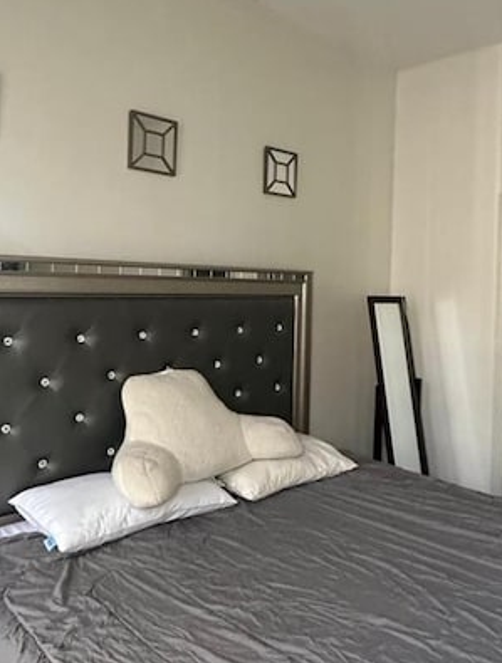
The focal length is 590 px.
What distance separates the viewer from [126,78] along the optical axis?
2257 millimetres

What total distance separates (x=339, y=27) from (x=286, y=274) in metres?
1.34

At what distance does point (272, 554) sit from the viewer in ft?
5.77

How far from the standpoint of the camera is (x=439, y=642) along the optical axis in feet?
4.44

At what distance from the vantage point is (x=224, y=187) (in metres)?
2.66

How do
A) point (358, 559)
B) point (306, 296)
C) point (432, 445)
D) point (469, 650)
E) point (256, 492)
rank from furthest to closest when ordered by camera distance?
point (432, 445)
point (306, 296)
point (256, 492)
point (358, 559)
point (469, 650)

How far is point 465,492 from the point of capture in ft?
7.74

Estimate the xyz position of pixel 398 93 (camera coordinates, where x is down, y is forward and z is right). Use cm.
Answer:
(-149, 351, 91)

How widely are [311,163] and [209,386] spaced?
4.59ft

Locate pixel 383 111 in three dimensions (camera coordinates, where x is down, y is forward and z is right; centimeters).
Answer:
(-134, 345, 80)

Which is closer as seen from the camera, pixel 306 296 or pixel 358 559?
pixel 358 559

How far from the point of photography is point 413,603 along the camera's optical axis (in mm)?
1514

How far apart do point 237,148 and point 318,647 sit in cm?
208

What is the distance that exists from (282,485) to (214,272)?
3.01ft

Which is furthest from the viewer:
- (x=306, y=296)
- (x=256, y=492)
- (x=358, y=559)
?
(x=306, y=296)

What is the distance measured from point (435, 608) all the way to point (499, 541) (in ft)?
1.71

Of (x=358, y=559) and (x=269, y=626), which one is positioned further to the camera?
(x=358, y=559)

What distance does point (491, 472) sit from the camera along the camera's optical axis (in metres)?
3.30

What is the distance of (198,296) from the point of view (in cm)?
248

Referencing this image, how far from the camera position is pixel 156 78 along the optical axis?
236 cm

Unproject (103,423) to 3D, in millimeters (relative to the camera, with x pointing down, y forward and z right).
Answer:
(322, 2147, -539)

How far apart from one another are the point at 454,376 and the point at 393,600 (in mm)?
2094

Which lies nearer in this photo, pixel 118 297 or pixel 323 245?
pixel 118 297
